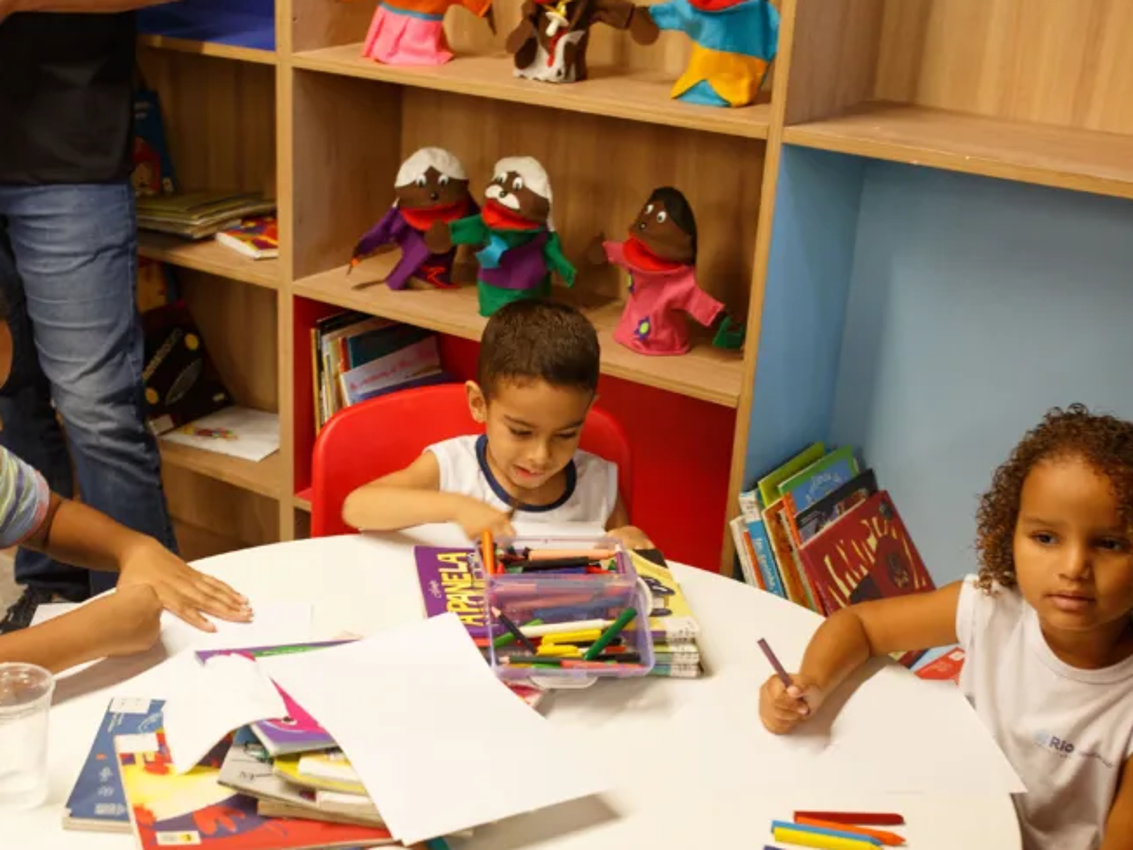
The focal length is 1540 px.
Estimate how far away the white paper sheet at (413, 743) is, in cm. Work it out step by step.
Endpoints: (261, 662), (608, 787)
Physical size: about 32.2 cm
Size in pixels = sqrt((608 - 261)^2 + (787 - 662)^2) = 369 px
Distance = focal length * physical size / size in pixels = 1540 * 32.2 / 369 = 134.4 cm
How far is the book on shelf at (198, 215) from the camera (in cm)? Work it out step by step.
Endpoints: (136, 215), (276, 207)
Physical size: about 25.6 cm
Size in pixels = sqrt((276 - 136)^2 + (215 - 207)^2) = 140 px
Distance = focal length * physical size / size in pixels = 1540 * 25.6 / 140 = 281.6 cm
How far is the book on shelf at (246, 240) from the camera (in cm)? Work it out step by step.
Endpoints: (214, 237), (278, 237)
Physical size: about 11.4 cm
Size in pixels = 278 - 214 = 64 px
Distance = focal length * physical size / size in pixels = 1540 * 11.4 / 64 = 274.3 cm
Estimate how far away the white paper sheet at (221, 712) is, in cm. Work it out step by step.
Endpoints: (166, 744), (274, 683)
Physical size: about 11.0 cm
Size in pixels = sqrt((274 - 166)^2 + (744 - 683)^2) = 124 px
Distance = focal length * physical size / size in pixels = 1540 * 11.0 / 124 = 136.6 cm
